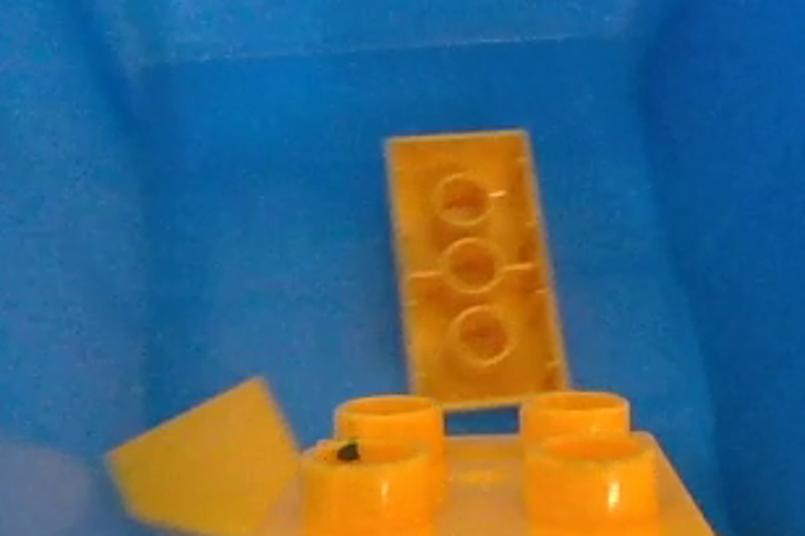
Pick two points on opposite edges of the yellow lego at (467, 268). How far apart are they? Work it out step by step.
True size ≈ 3.2 cm
Endpoints: (402, 277), (547, 259)
Size in the image = sqrt((547 - 402)^2 + (277 - 259)^2) = 146 px
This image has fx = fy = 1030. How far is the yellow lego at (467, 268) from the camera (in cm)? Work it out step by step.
Depth = focal length * true size / size in the image = 1030 * 3.2 / 146 = 22.6 cm
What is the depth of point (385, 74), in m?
0.257
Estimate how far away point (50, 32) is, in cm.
18.6
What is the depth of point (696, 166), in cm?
22.6
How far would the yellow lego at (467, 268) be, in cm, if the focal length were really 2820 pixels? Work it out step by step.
Depth = focal length * true size / size in the image = 2820 * 3.2 / 146 = 61.8 cm
